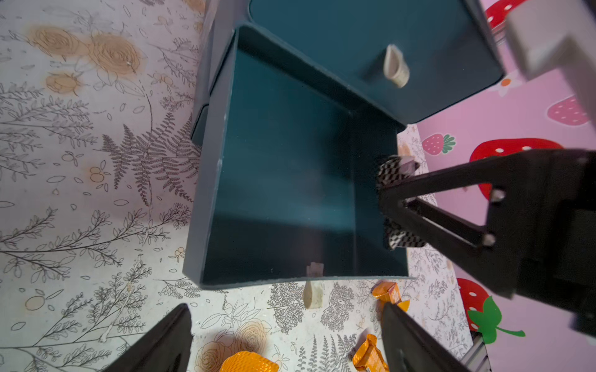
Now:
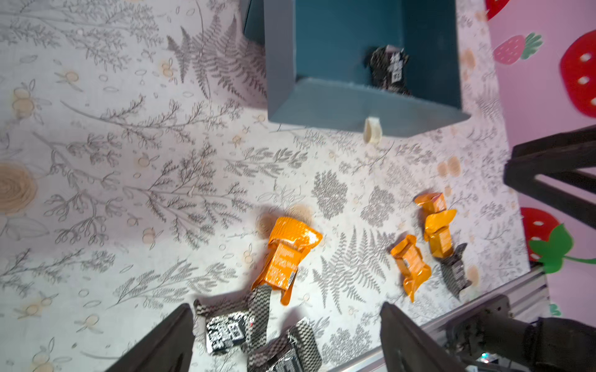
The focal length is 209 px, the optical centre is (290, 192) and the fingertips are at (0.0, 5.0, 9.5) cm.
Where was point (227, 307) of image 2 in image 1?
out of view
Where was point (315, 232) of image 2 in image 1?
[270, 362]
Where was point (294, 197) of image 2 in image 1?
[247, 313]
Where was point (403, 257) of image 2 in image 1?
[365, 366]
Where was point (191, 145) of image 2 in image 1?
[117, 267]
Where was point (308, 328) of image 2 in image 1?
out of view
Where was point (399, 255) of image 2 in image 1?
[361, 363]
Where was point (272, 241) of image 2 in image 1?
out of view
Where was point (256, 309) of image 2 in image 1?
out of view
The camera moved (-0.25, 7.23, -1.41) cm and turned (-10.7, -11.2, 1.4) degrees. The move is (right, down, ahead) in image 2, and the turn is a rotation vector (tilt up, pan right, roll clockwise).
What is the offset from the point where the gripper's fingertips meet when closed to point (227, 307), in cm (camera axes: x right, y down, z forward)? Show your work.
In image 1: out of view, so can't triangulate
Estimated depth ≈ 21.0 cm
Right of the camera ≈ -6.3 cm
Down from the camera ≈ 10.7 cm
Offset = (right, down, depth) - fingertips = (-6.3, 10.7, 21.0) - (0.0, 5.0, 9.5) = (-6.3, 5.7, 11.5) cm
Between the fingers? no
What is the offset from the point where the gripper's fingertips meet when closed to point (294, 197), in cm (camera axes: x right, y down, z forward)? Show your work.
In image 1: (247, 313)
Lens distortion: small, but non-square pixels can throw off triangulation
Estimated depth ≈ 25.8 cm
Right of the camera = (x - centre x) · depth / focal length = (294 - 290) · 25.8 / 209 = 0.5 cm
Down from the camera = (y - centre y) · depth / focal length = (197 - 192) · 25.8 / 209 = 0.6 cm
Offset = (right, down, depth) - fingertips = (0.5, 0.6, 25.8) - (0.0, 5.0, 9.5) = (0.5, -4.4, 16.3) cm
Between the fingers? no
